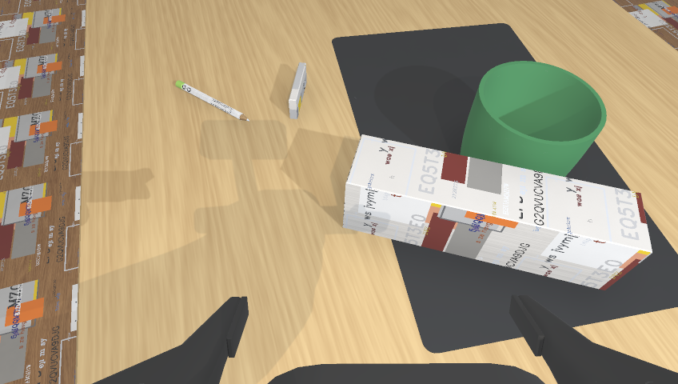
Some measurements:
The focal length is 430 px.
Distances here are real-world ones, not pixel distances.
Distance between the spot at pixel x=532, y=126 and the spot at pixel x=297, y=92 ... 9 inches
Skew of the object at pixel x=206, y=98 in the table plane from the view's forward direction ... 59°
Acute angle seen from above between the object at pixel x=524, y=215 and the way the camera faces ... 77°
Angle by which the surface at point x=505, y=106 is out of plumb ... 4°
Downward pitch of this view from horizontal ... 53°
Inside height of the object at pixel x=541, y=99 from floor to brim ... 3 inches
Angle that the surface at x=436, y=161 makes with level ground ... 0°
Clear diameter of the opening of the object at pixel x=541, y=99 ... 4 inches
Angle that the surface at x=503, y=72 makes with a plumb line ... 0°
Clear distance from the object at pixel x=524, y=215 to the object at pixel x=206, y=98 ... 5 inches
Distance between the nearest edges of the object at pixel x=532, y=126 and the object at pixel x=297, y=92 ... 7 inches
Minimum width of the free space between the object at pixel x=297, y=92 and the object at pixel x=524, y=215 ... 4 inches
